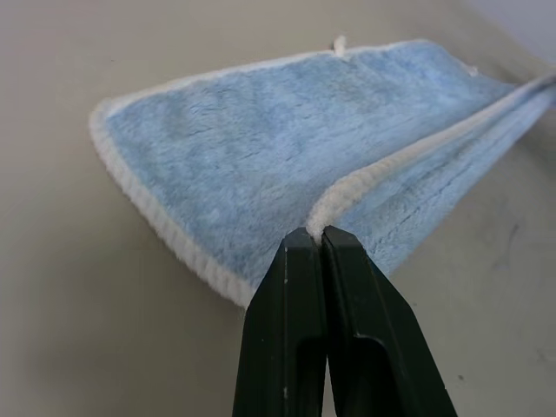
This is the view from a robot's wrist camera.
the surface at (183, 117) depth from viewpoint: 7 inches
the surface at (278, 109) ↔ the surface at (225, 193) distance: 3 inches
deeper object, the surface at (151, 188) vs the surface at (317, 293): The surface at (151, 188)
